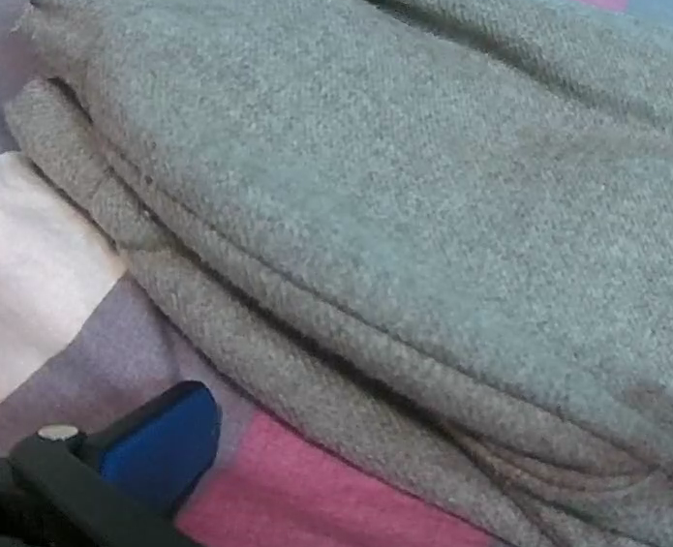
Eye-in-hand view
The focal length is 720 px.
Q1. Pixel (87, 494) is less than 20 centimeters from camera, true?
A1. Yes

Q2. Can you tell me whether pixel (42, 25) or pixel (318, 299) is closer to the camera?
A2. Looks like pixel (318, 299).

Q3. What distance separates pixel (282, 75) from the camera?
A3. Depth: 16.8 centimeters.

